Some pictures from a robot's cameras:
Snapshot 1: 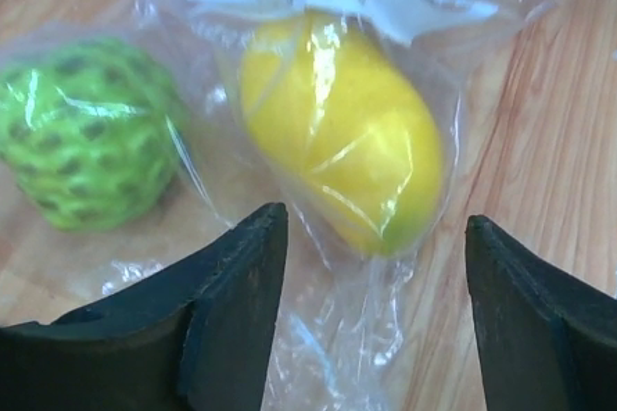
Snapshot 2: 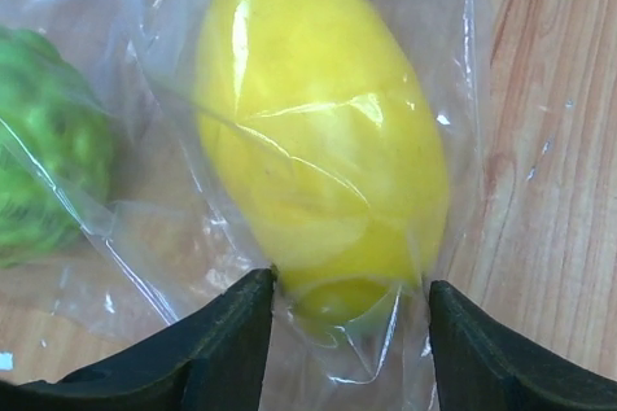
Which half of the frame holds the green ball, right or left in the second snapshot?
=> left
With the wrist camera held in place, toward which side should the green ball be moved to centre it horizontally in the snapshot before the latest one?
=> right
